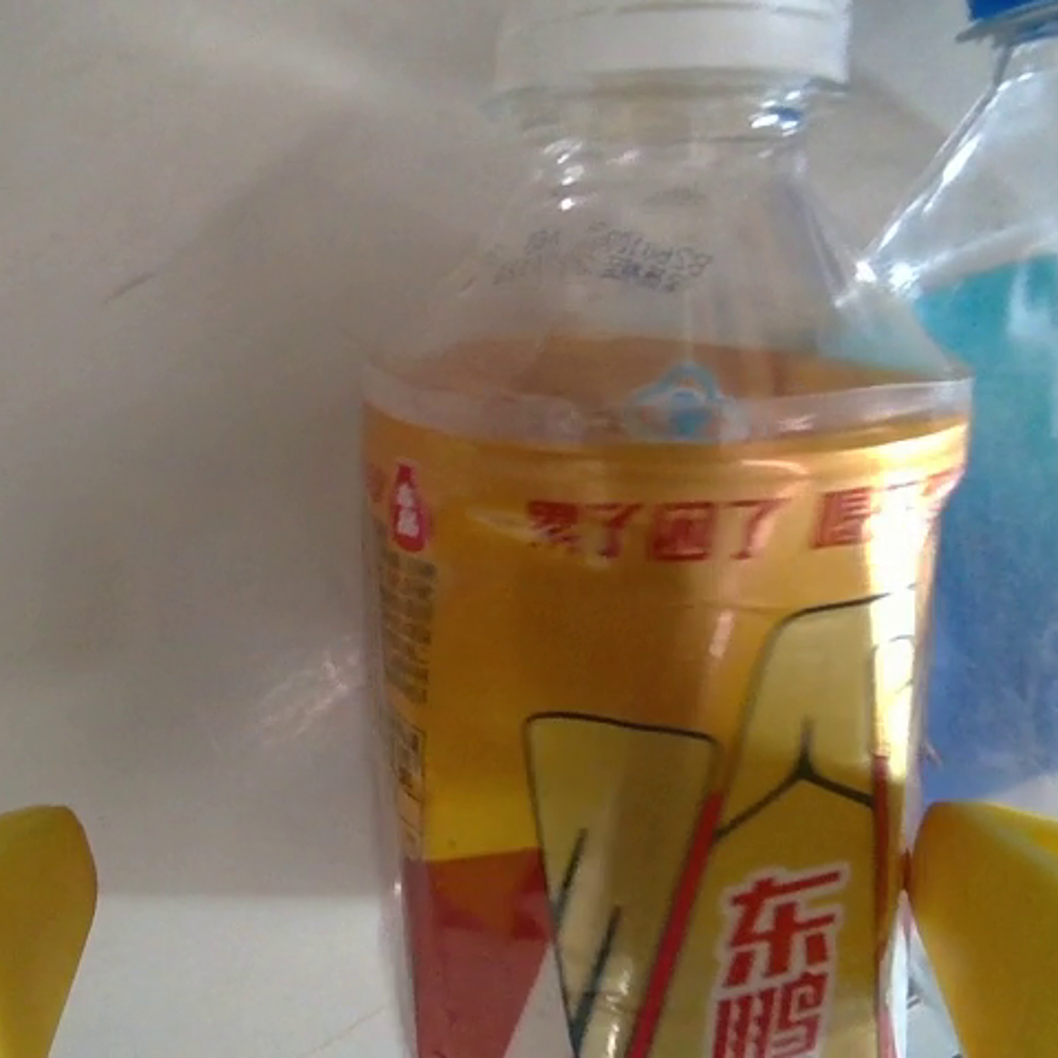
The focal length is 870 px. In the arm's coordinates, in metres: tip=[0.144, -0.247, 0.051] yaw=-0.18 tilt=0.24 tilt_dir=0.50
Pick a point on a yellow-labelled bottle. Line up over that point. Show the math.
Yellow-labelled bottle: pixel (660, 730)
Going straight down, the gripper lands at: (498, 850)
Error right in the image ≈ 0.010 m
Error up in the image ≈ 0.025 m
Image right, in the arm's axes = (cos(yaw), sin(yaw)) = (cos(-0.18), sin(-0.18)) = (0.984, -0.179)
Image up, in the arm's axes = (-sin(yaw), cos(yaw)) = (0.179, 0.984)
Move = error right × image right + error up × image up = 0.010 × (0.984, -0.179) + 0.025 × (0.179, 0.984) = (0.014, 0.023) m
Goal = tip + move = (0.144, -0.247) + (0.014, 0.023) = (0.158, -0.224) m
Distance to move = √(0.014² + 0.023²) = 0.027 m
Lined up before the move (within 0.02 m)? 0.027 ≥ 0.02, so no
